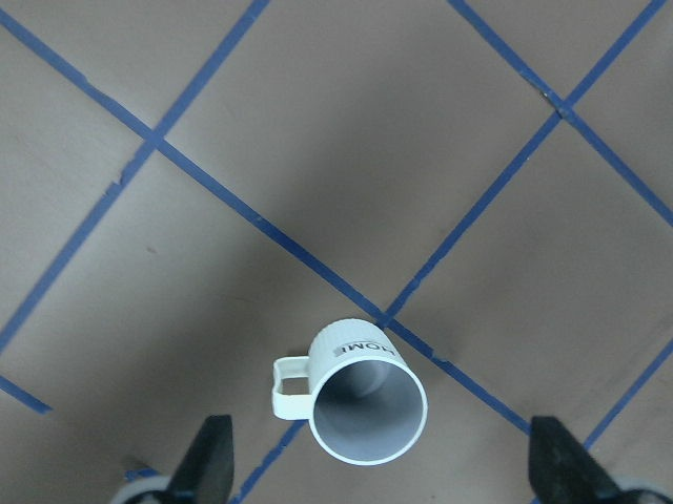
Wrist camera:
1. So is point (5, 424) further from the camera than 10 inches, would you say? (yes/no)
yes
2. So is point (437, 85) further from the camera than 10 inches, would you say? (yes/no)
yes
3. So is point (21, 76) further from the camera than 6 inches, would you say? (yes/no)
yes
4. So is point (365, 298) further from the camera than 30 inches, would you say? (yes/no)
no
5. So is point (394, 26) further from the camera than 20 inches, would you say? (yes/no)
no
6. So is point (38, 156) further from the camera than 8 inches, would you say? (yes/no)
yes
